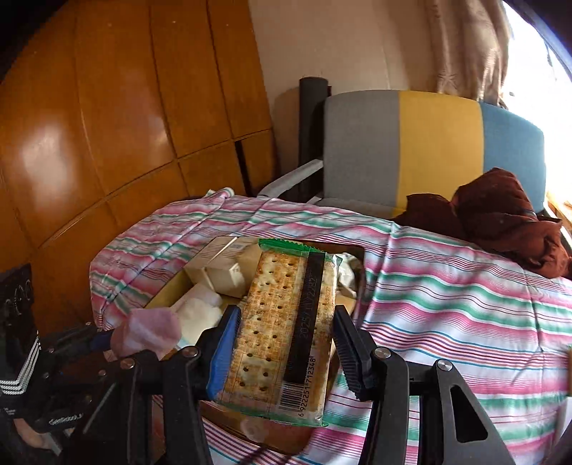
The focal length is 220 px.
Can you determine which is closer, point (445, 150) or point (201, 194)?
point (445, 150)

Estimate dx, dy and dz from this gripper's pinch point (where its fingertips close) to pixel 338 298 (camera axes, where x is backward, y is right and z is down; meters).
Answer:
(-0.070, 0.049, 0.007)

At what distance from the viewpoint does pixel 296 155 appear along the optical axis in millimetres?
1378

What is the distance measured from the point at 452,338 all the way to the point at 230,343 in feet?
0.879

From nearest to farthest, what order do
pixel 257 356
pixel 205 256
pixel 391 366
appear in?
1. pixel 391 366
2. pixel 257 356
3. pixel 205 256

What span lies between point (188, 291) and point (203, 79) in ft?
3.607

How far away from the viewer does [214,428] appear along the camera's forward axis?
0.168 m

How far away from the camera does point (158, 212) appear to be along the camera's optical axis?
0.766 metres

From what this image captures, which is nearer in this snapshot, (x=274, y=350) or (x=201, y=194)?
(x=274, y=350)

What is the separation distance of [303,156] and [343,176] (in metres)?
0.285

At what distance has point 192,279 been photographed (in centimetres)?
34.1

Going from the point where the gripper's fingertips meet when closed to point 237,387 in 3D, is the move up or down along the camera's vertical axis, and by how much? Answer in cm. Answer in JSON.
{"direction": "down", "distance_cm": 2.6}

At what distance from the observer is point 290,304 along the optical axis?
4.34 inches

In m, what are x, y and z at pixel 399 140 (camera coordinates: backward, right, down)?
(-0.743, 0.475, -0.461)

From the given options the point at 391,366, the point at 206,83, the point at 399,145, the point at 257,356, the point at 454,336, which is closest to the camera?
the point at 391,366

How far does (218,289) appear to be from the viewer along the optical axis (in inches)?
12.84

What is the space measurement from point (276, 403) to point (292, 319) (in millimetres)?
43

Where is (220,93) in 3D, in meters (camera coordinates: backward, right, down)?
(-0.933, -0.353, -0.860)

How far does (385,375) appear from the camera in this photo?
0.062 metres

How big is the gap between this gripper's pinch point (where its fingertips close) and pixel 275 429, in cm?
12.4

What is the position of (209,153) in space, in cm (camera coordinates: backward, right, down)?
(-101.3, -39.5, -50.7)

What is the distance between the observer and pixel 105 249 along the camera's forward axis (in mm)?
604

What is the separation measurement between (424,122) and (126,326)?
40.77 inches

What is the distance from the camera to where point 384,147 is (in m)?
0.797

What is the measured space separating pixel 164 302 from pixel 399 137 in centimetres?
96.9

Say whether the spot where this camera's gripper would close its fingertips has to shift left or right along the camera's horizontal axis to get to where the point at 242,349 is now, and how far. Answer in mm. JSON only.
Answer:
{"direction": "left", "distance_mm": 22}

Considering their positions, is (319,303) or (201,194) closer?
(319,303)
